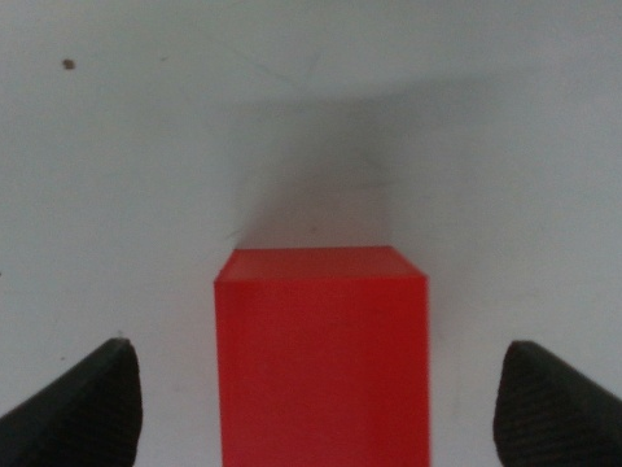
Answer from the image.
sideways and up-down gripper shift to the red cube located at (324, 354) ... 0.003 m right, 0.003 m up.
